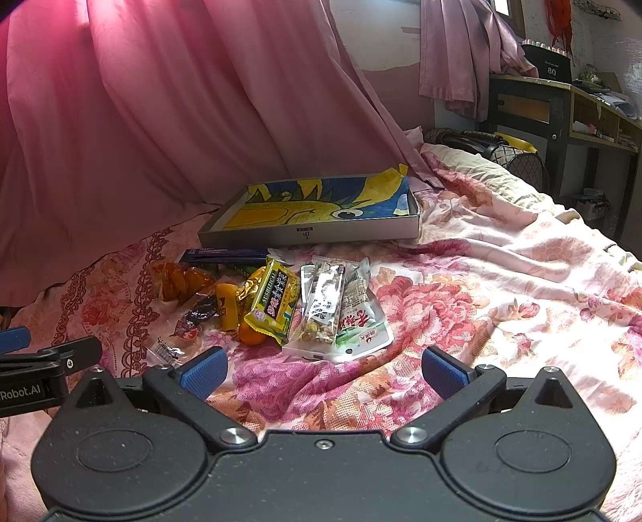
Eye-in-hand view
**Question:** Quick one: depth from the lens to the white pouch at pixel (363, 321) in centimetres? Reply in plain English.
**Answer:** In this image, the depth of the white pouch at pixel (363, 321) is roughly 33.2 cm.

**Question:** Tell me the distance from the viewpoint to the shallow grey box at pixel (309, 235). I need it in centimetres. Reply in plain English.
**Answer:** The shallow grey box at pixel (309, 235) appears at a camera distance of 44.0 cm.

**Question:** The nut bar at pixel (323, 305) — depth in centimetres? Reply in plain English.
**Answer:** Along the camera's viewing axis, the nut bar at pixel (323, 305) is 31.8 cm out.

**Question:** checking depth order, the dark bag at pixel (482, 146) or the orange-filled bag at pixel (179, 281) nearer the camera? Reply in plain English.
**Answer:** From the camera's viewpoint, the closer of the dark bag at pixel (482, 146) and the orange-filled bag at pixel (179, 281) is the orange-filled bag.

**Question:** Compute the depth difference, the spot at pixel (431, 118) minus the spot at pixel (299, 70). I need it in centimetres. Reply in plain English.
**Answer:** The depth of the spot at pixel (431, 118) minus the depth of the spot at pixel (299, 70) comes out to 25.6 cm.

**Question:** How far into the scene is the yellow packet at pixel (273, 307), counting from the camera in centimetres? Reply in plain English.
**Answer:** The distance between the camera and the yellow packet at pixel (273, 307) comes out to 33.0 cm.

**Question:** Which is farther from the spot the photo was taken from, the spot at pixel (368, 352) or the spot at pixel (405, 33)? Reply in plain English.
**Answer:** Given the spot at pixel (368, 352) and the spot at pixel (405, 33), the farther one from the lens is the spot at pixel (405, 33).

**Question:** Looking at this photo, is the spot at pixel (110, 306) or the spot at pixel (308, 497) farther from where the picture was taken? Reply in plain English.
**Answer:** Between the spot at pixel (110, 306) and the spot at pixel (308, 497), the one lying at greater depth is the spot at pixel (110, 306).

